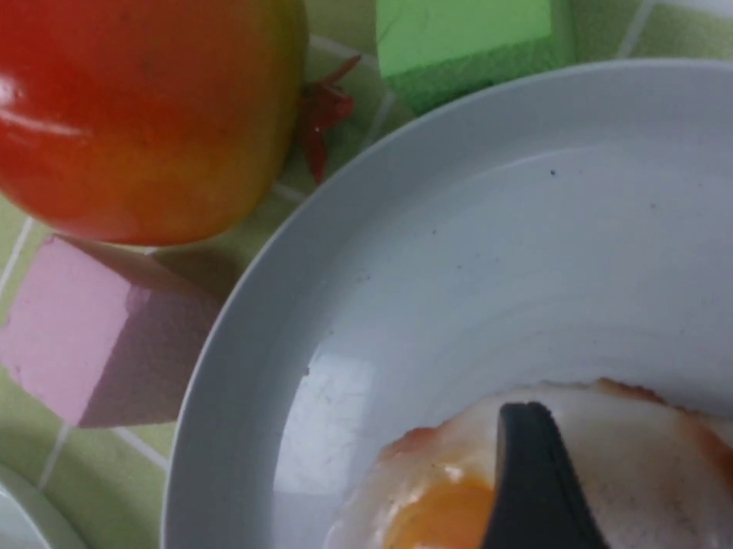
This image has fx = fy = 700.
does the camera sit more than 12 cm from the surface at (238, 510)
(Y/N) Y
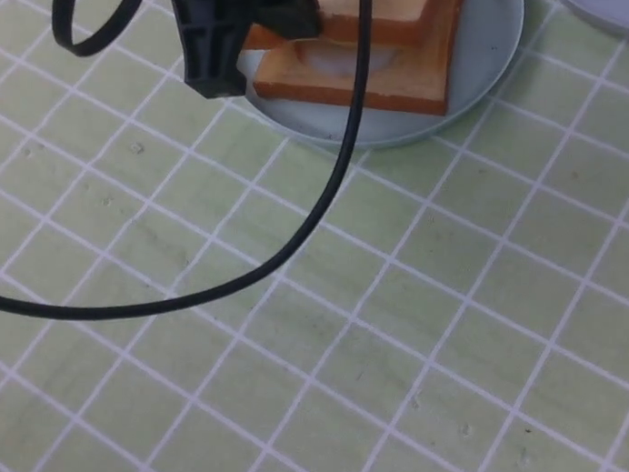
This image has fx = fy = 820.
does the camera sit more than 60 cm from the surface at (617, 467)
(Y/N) N
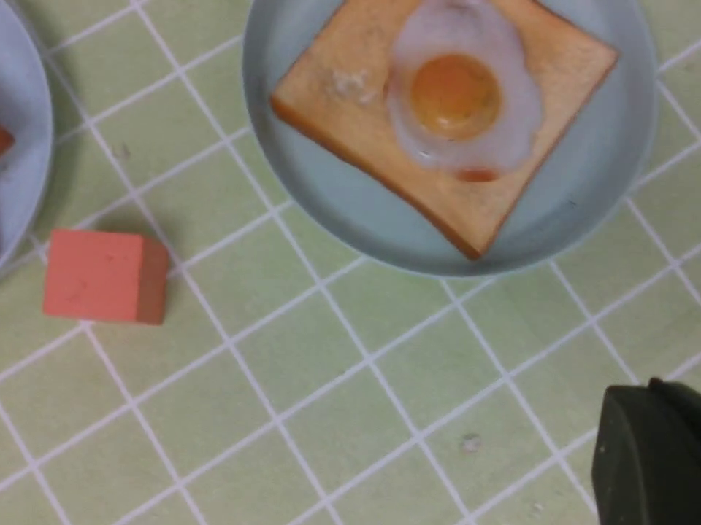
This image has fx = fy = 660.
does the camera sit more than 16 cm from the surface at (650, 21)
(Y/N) Y
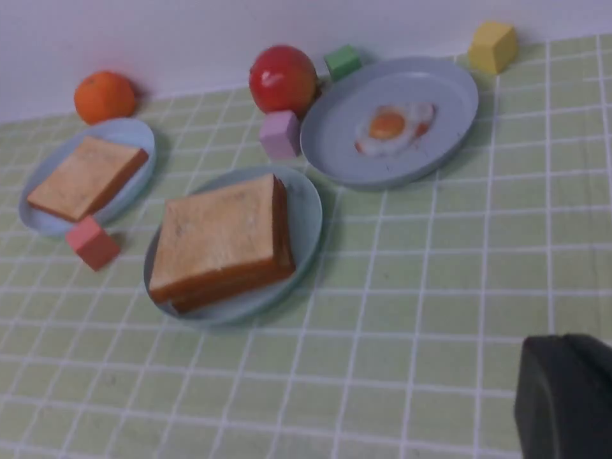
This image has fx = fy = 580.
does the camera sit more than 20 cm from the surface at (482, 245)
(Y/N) Y
